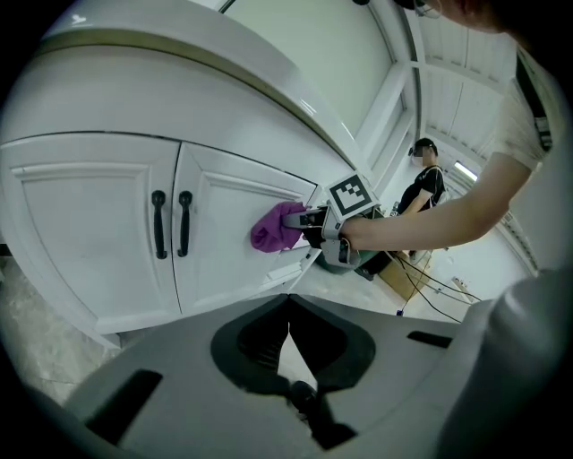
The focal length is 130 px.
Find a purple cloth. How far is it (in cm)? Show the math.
Location: (269, 237)
Edges: (277, 204), (277, 250)
Apparent size = 250 - 204 = 46 px
Physical size ≈ 10.9 cm
Distance from the camera = focal length · physical size / apparent size = 130 · 10.9 / 46 = 30.8 cm
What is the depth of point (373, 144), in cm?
131.0
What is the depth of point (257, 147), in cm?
18.4
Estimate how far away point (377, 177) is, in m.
2.076
